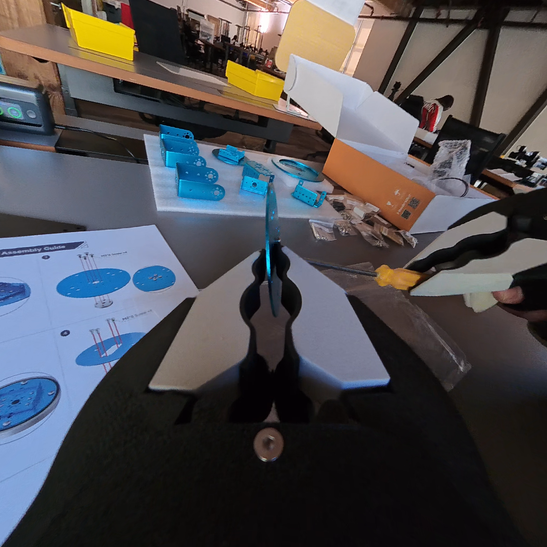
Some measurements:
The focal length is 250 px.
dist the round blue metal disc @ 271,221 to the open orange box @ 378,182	47 cm
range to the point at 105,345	17 cm
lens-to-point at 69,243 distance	23 cm
